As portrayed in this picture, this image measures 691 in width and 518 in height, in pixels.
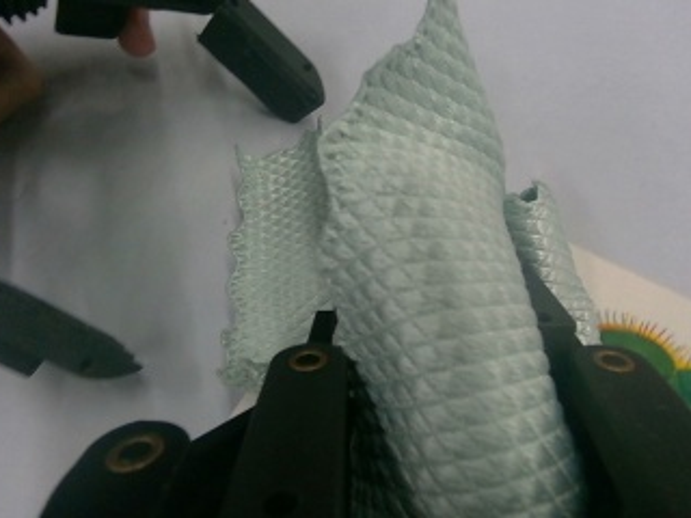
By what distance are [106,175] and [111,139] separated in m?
0.02

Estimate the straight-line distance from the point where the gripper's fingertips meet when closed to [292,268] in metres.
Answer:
0.03

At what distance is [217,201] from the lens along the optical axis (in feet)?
0.52

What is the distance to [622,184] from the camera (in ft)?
0.47

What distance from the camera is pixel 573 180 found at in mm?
147

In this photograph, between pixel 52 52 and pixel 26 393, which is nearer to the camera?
pixel 26 393

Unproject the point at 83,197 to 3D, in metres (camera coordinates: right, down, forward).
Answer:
(-0.088, -0.021, 0.167)

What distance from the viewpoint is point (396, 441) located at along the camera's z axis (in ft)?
0.21

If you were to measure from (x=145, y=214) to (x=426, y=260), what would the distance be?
0.12 meters

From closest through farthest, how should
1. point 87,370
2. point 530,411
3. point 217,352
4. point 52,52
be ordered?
point 530,411 → point 87,370 → point 217,352 → point 52,52

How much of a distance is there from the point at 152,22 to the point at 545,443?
0.22m

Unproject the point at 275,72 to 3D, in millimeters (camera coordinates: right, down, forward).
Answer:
(-22, -60, 154)

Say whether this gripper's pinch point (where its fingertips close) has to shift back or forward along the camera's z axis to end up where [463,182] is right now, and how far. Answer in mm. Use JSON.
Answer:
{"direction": "back", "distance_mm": 36}

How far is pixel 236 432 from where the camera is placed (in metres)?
0.07

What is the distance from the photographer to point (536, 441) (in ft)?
0.19

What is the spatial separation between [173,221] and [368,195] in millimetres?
104

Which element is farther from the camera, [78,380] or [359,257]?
[78,380]

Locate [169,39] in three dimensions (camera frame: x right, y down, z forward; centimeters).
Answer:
(-7.2, -9.1, 20.1)

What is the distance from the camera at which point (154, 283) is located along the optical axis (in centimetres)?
14.8

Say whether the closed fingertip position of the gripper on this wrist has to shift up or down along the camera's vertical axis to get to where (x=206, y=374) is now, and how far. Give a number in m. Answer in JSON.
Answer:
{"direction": "down", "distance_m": 0.023}

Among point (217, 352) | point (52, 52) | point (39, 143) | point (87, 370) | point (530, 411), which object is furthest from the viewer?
point (52, 52)

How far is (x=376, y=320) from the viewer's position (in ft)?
0.22

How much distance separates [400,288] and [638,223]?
11.0 centimetres

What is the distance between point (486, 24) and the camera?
186mm

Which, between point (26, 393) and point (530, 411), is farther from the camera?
point (26, 393)

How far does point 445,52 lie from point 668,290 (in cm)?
10.2

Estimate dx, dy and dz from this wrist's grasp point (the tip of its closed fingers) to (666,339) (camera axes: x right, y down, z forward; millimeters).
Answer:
(68, 14, 9)
